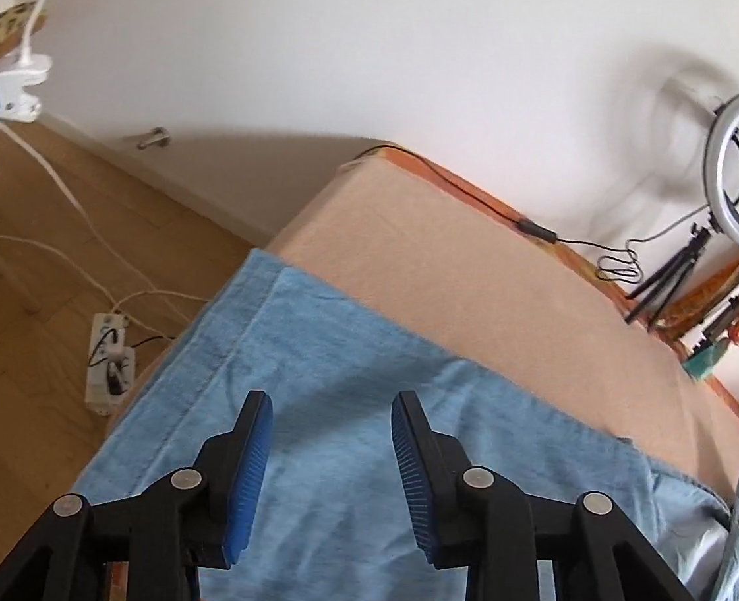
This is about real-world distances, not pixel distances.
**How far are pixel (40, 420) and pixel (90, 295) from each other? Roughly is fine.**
25 centimetres

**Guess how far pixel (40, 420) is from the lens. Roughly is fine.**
42 centimetres

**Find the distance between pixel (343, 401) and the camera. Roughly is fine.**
26 centimetres

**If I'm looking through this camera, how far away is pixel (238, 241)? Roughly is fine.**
83 centimetres

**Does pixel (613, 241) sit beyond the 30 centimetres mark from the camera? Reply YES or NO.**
YES

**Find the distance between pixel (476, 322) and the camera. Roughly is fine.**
39 centimetres

